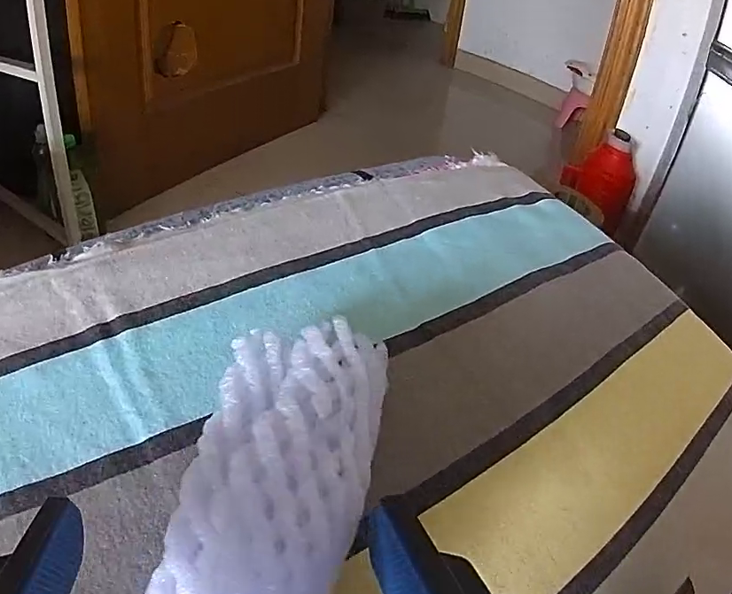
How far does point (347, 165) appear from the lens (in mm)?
1385

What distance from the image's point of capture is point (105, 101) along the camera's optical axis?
89.6 cm

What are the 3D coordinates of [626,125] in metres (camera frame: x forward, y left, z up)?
(1.090, -0.606, 0.391)

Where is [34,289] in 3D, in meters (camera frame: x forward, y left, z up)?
(0.174, 0.121, 0.005)

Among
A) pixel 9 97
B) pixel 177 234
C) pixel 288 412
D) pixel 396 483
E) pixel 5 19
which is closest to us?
pixel 288 412

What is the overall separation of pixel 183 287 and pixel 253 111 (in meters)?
1.203

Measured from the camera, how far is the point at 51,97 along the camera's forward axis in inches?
26.87

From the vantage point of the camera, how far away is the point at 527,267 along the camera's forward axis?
24.7 cm

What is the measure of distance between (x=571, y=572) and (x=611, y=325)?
12.3 centimetres

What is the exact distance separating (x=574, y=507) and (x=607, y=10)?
233.6 cm

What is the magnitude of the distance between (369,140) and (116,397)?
4.833 feet

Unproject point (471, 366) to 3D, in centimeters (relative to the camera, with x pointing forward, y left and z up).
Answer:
(19.2, -3.8, -2.4)

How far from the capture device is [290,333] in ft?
0.611

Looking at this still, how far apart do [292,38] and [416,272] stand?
49.26 inches

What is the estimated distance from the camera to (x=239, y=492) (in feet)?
0.357

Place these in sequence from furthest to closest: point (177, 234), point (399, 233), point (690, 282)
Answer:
1. point (690, 282)
2. point (399, 233)
3. point (177, 234)

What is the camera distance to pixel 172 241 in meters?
0.209

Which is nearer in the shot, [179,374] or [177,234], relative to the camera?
[179,374]

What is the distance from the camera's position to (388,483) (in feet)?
0.492

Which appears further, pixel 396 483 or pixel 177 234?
pixel 177 234

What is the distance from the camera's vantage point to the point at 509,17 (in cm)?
213.8

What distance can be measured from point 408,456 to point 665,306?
0.180 metres
